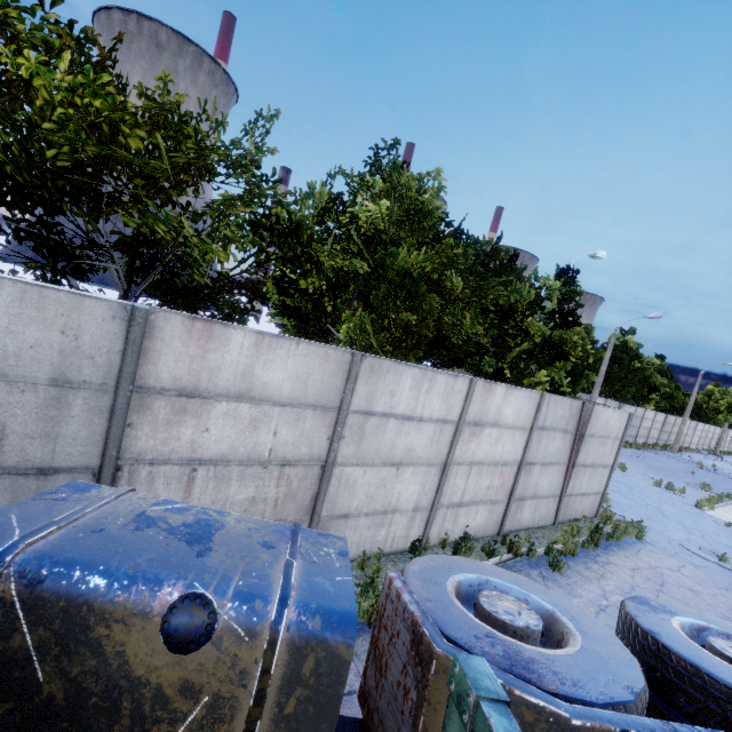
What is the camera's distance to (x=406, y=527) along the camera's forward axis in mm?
7215

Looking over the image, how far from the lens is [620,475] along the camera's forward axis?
2031 cm

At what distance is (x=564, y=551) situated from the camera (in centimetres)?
905

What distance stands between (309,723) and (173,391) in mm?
3933

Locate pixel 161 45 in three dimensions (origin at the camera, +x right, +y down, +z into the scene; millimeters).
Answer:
(-33992, -53416, 60938)

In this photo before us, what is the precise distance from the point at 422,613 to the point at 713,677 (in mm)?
1634

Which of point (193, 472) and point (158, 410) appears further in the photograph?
point (193, 472)

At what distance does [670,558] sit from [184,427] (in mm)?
13538

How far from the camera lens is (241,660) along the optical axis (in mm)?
1159

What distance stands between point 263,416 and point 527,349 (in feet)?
34.5

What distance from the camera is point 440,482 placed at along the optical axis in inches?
291

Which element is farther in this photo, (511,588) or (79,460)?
(79,460)

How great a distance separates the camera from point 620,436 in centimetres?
1200

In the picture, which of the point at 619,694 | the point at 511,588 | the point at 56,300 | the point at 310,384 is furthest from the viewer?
the point at 310,384

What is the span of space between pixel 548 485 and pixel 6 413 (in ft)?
36.9

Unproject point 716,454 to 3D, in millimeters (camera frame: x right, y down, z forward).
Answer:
(46663, 11799, 48719)

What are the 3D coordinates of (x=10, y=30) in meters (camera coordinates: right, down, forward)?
(-4.44, -4.20, 4.57)

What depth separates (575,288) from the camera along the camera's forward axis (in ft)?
40.3

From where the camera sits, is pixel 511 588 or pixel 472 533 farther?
pixel 472 533

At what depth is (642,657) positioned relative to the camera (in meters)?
2.23

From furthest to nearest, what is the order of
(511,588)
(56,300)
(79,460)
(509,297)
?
(509,297)
(79,460)
(56,300)
(511,588)

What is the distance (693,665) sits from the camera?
200cm

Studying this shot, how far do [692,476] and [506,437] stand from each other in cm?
2805
